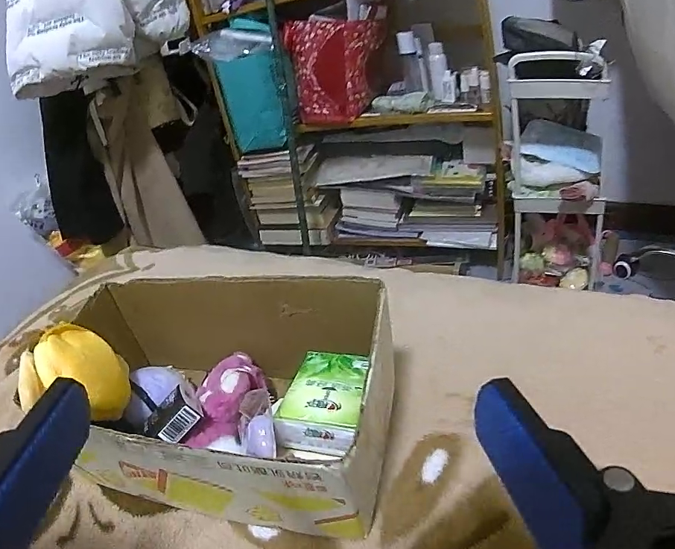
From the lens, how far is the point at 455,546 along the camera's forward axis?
0.252m

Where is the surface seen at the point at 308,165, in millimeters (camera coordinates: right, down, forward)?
(-70, -274, 1140)

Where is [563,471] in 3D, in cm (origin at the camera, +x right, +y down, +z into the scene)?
(4.3, 3.7, 7.3)

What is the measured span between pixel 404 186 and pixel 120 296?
859mm

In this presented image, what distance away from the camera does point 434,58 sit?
98.7 centimetres

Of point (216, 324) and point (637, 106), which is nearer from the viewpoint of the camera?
point (216, 324)

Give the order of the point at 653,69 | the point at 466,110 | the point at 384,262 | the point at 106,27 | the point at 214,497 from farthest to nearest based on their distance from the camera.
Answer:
the point at 384,262 → the point at 466,110 → the point at 106,27 → the point at 653,69 → the point at 214,497

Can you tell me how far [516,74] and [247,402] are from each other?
71.2 centimetres

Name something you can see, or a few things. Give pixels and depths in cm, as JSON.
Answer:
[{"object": "open cardboard box", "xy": [285, 490], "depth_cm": 23.0}, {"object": "cluttered bookshelf", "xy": [360, 113], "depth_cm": 103.7}]

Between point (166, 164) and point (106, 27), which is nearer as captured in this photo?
point (106, 27)

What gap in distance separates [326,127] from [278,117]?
0.388 ft

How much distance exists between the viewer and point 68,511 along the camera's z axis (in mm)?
297

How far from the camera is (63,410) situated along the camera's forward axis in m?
0.086

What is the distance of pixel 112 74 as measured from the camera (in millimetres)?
957

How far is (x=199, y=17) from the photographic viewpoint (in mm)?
965

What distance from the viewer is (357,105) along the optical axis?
102.6cm

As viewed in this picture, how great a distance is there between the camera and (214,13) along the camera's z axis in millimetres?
964

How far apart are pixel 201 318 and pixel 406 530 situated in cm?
23.1
